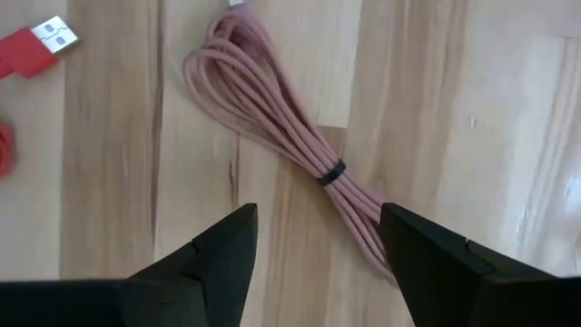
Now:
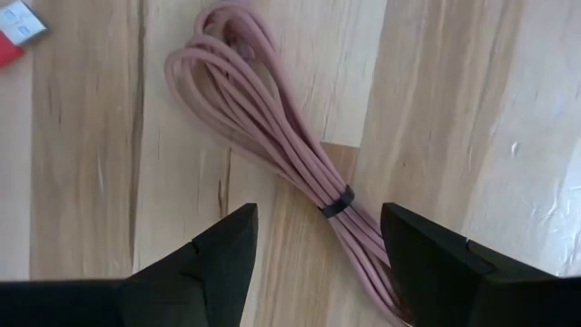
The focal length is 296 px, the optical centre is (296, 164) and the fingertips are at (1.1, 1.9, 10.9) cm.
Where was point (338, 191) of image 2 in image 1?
[333, 164]
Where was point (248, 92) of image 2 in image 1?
[255, 84]
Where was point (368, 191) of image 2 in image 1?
[357, 162]
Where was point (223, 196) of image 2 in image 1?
[234, 175]
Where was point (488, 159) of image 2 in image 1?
[453, 130]
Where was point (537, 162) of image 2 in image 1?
[492, 135]
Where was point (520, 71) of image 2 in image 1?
[471, 60]
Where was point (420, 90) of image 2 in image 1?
[393, 78]
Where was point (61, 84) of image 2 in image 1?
[89, 86]
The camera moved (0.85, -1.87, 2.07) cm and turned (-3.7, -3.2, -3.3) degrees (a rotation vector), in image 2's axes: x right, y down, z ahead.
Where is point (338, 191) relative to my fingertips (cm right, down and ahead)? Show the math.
Match in image 1: (333, 164)
Lens distortion: small
Without the rotation = (333, 164) rotated by (3.7, 3.2, 3.3) degrees = (350, 147)
Shift in y = 147 - 191 = -44 px
Pixels from centre = 147 - 164 = -17 px
Depth = (focal length × move down - pixels from centre × move ahead) / shift = (296 × (-1.87) - (-17) × 2.07) / (-44) = (-553.52 - (-35.19)) / (-44) = -518.33 / (-44) = 11.8 cm
Right of the camera = (x - centre x) × depth / focal length = (338 - 296) × 11.8 / 296 = 1.7 cm
Down from the camera = (y - centre y) × depth / focal length = (191 - 164) × 11.8 / 296 = 1.1 cm
From the fingertips = (right, down, depth) - fingertips = (1.7, 1.1, 11.8) - (1.1, 1.9, 10.9) = (0.6, -0.8, 0.9) cm
Would closing now pinch that exact spot? maybe
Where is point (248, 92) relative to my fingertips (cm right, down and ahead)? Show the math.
Match in image 1: (255, 84)
Lens distortion: small
Without the rotation = (255, 84) rotated by (3.7, 3.2, 3.3) degrees = (276, 62)
Shift in y = 62 - 92 = -30 px
Pixels from centre = 62 - 164 = -102 px
Depth = (focal length × move down - pixels from centre × move ahead) / shift = (296 × (-1.87) - (-102) × 2.07) / (-30) = (-553.52 - (-211.14)) / (-30) = -342.38 / (-30) = 11.4 cm
Right of the camera = (x - centre x) × depth / focal length = (248 - 296) × 11.4 / 296 = -1.8 cm
Down from the camera = (y - centre y) × depth / focal length = (92 - 164) × 11.4 / 296 = -2.8 cm
From the fingertips = (right, down, depth) - fingertips = (-1.8, -2.8, 11.4) - (1.1, 1.9, 10.9) = (-2.9, -4.7, 0.5) cm
Would closing now pinch that exact spot? no
